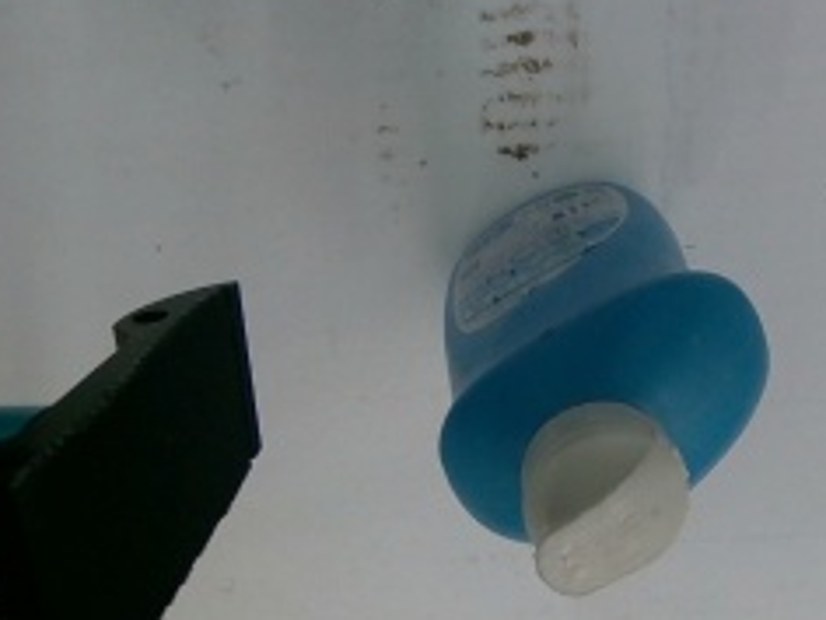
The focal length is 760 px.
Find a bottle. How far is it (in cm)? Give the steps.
Location: (603, 341)
Endpoints: (463, 506), (688, 271)
Span in the image = √((688 - 463)² + (506 - 271)²) = 325 px
Actual span ≈ 7.6 cm
Depth = focal length · actual span / span in the image = 760 · 7.6 / 325 = 17.8 cm
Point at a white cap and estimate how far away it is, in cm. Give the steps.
Location: (603, 464)
Endpoints: (584, 408), (625, 575)
Span in the image = √((625 - 584)² + (575 - 408)²) = 172 px
Actual span ≈ 3.1 cm
Depth = focal length · actual span / span in the image = 760 · 3.1 / 172 = 13.7 cm
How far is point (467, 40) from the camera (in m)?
0.306
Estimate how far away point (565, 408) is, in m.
0.161
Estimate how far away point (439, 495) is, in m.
0.356
